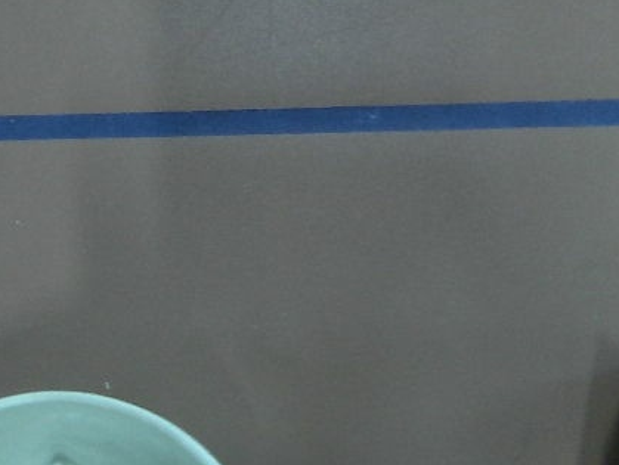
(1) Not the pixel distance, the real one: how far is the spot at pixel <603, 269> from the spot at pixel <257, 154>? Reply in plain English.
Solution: The spot at pixel <603, 269> and the spot at pixel <257, 154> sit about 14 cm from each other.
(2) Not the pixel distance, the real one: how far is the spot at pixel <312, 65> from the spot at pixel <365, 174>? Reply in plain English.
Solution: The spot at pixel <312, 65> and the spot at pixel <365, 174> sit about 5 cm from each other.
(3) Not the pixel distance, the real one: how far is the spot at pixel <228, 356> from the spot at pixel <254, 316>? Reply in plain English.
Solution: The spot at pixel <228, 356> and the spot at pixel <254, 316> sit about 2 cm from each other.
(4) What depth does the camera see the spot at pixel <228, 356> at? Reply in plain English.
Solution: The depth of the spot at pixel <228, 356> is 26 cm.
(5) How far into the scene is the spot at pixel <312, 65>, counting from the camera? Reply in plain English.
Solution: The distance from the camera to the spot at pixel <312, 65> is 27 cm.
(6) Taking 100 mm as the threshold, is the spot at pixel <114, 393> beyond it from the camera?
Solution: Yes
